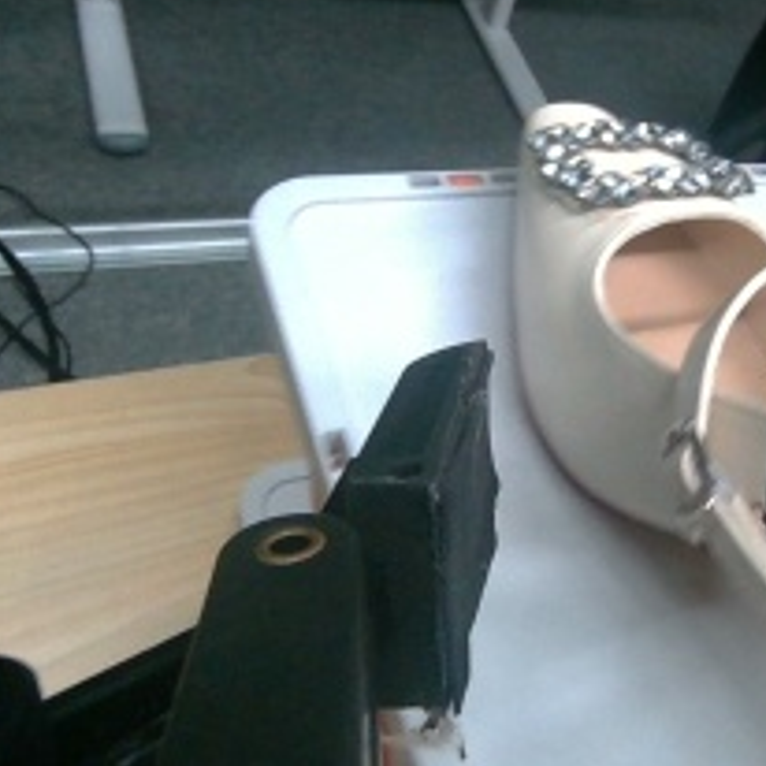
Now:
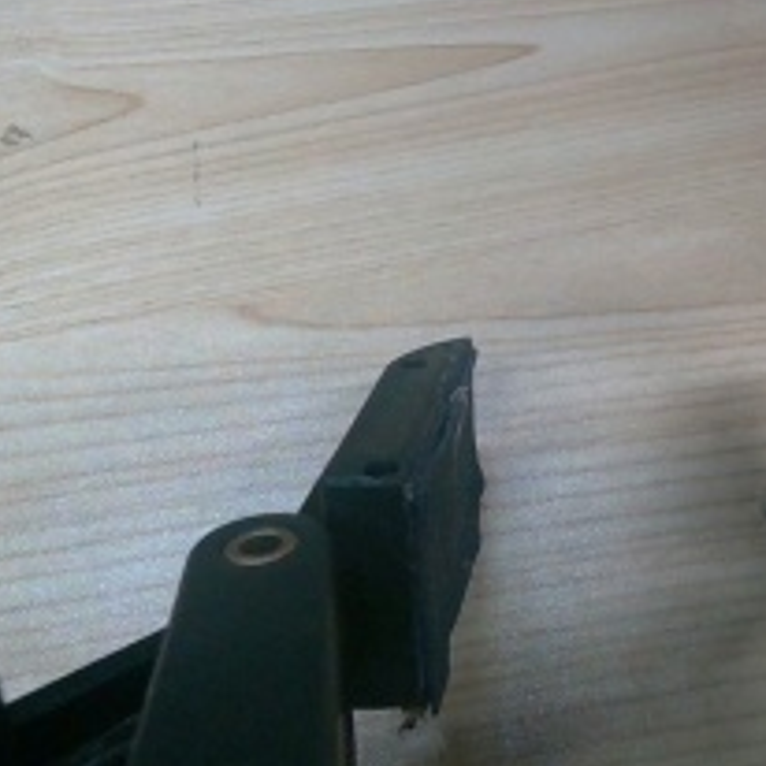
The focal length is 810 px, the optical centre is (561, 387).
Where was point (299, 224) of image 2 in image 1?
out of view
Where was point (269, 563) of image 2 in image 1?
on the gripper
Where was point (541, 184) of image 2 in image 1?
out of view
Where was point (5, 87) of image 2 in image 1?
out of view
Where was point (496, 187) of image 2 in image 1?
out of view
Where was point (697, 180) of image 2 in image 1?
out of view
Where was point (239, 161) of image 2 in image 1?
out of view
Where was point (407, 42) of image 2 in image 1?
out of view
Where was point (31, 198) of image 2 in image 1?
out of view
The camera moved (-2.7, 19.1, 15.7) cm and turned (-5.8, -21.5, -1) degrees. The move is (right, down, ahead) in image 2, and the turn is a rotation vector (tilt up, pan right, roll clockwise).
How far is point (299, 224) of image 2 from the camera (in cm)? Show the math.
In image 1: out of view, so can't triangulate
Depth ≈ 13.2 cm
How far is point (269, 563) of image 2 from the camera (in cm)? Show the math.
In image 1: it moves with the camera, so can't triangulate
Depth ≈ 6.5 cm
